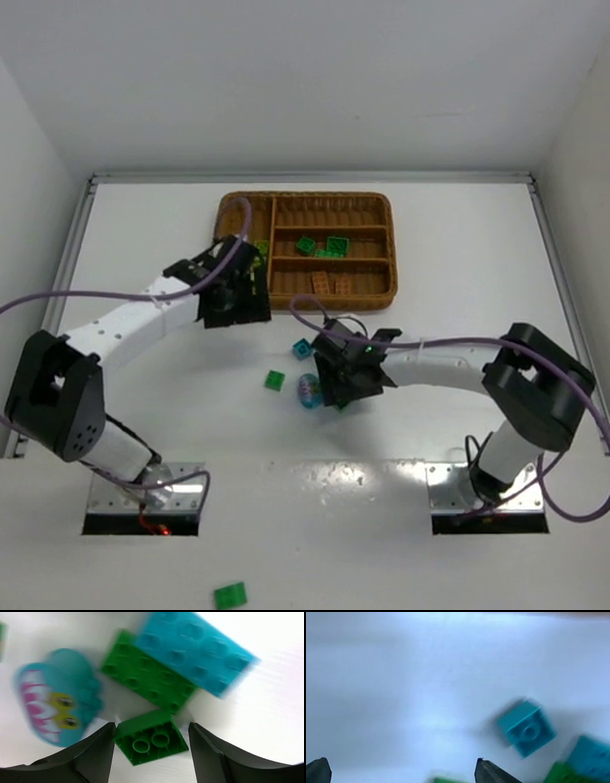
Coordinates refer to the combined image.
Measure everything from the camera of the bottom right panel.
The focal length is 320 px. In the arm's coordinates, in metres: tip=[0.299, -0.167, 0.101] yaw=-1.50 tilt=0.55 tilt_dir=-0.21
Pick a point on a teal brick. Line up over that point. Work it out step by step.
Teal brick: at (526, 727)
Where the gripper would land: (384, 709)
Offset right in the image ~ 0.103 m
Offset up in the image ~ -0.013 m
Image right, in the arm's axes = (cos(yaw), sin(yaw)) = (cos(-1.50), sin(-1.50)) = (0.071, -0.997)
Image up, in the arm's axes = (-sin(yaw), cos(yaw)) = (0.997, 0.071)
Move = offset right * image right + offset up * image up = 0.103 * (0.071, -0.997) + (-0.013) * (0.997, 0.071) = (-0.006, -0.104) m
Goal = tip + move = (0.299, -0.167) + (-0.006, -0.104) = (0.293, -0.271) m
Distance to move = sqrt((-0.006)**2 + (-0.104)**2) = 0.104 m
Already lined up (within 0.02 m)? 0.104 >= 0.02, so no
